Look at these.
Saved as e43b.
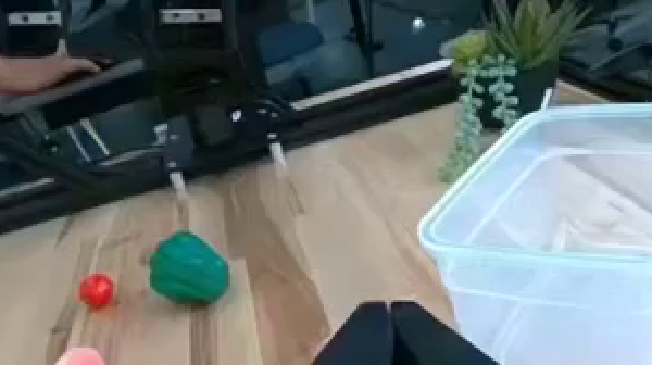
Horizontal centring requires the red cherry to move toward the right.
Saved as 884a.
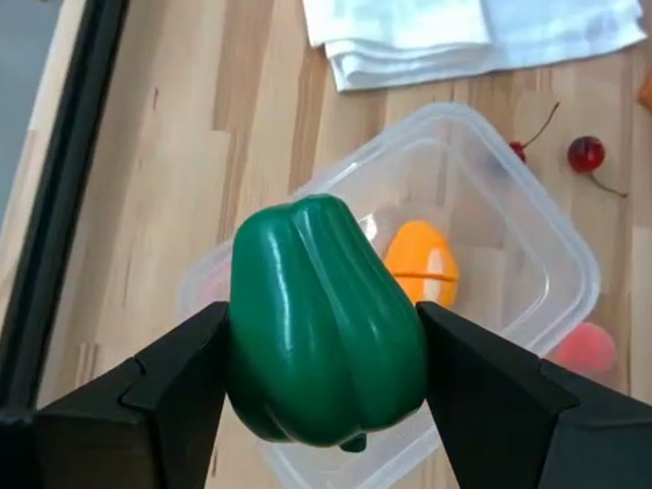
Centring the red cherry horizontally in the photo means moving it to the left.
